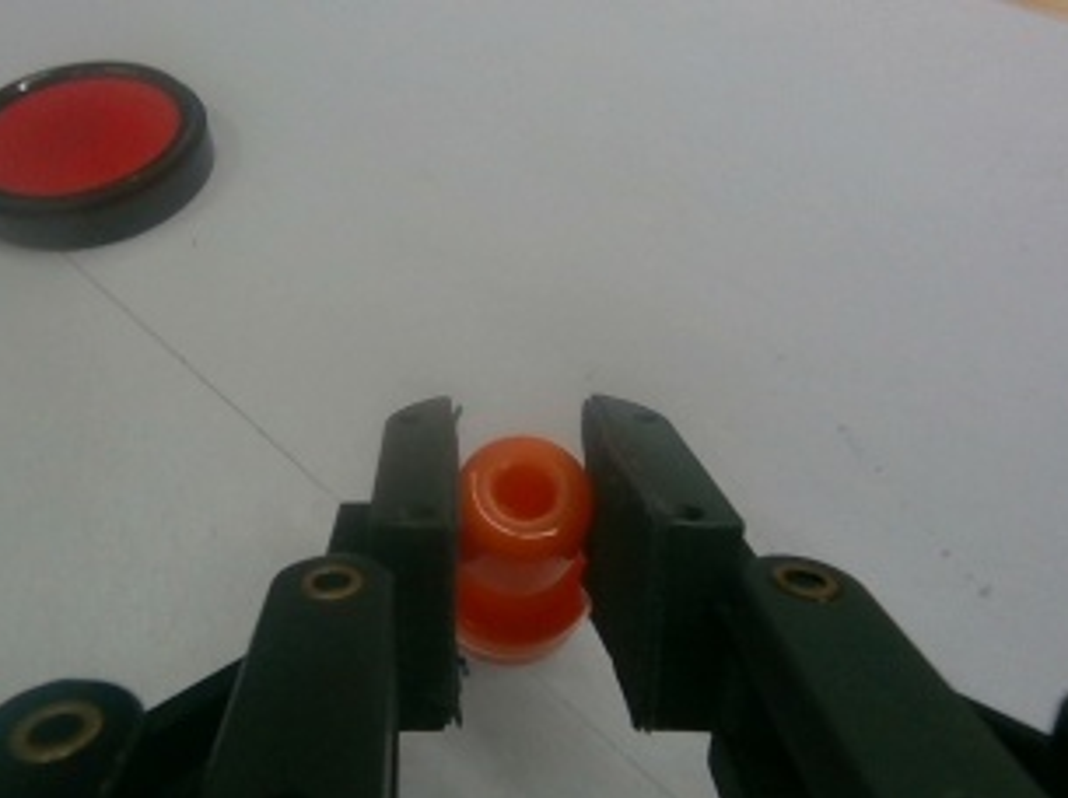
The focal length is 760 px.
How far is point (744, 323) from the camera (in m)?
0.184
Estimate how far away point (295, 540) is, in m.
0.152
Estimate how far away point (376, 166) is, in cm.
21.9
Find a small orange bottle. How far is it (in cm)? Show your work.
Pixel: (523, 481)
Opposite edges: (520, 663), (526, 439)
Apparent size = sqrt((526 - 520)^2 + (663 - 439)^2) = 224 px
Actual size ≈ 2.9 cm
Distance = focal length * actual size / apparent size = 760 * 2.9 / 224 = 9.8 cm
